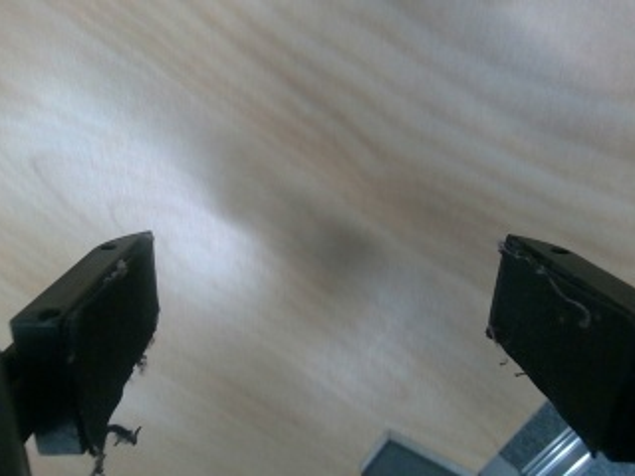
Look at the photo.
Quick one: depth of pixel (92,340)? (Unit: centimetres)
6.7 centimetres
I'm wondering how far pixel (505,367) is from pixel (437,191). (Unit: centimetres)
7.1 centimetres
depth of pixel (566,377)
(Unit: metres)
0.079 metres
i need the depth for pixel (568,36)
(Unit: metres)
0.134 metres
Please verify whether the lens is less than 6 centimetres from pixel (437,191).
No
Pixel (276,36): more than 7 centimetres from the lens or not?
Yes
